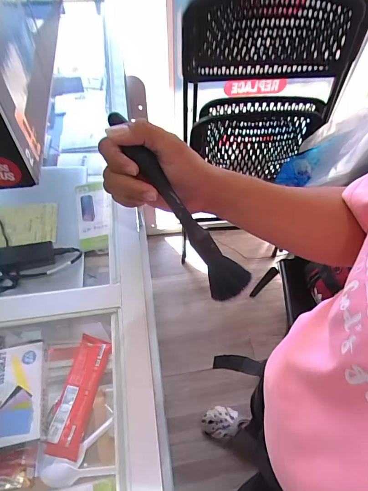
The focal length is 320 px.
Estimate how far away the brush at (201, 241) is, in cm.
31.7
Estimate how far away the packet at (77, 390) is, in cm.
51.3
